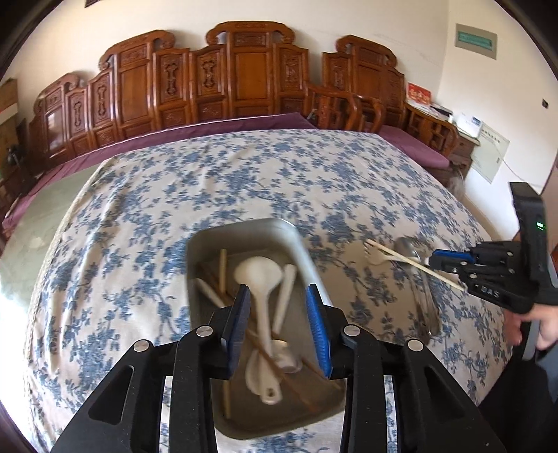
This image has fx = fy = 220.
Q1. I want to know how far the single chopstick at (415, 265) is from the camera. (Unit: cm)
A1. 26.2

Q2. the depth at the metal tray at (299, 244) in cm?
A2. 22.7

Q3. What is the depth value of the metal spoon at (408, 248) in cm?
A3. 28.1

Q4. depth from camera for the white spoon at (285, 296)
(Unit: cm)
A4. 22.8

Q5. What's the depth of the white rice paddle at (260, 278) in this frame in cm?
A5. 21.8

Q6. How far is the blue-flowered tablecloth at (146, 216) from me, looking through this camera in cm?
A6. 31.6

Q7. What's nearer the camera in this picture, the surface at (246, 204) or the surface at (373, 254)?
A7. surface at (373, 254)

